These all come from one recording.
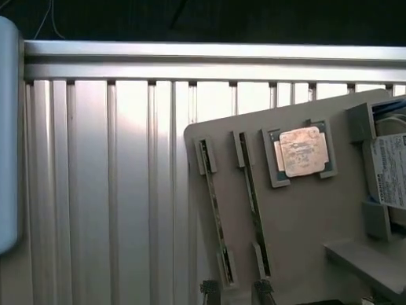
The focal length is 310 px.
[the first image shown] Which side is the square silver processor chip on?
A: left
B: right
B
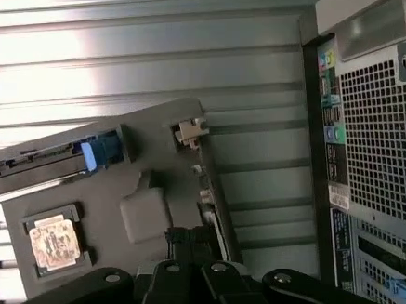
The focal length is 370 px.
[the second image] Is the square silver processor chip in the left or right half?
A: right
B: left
B
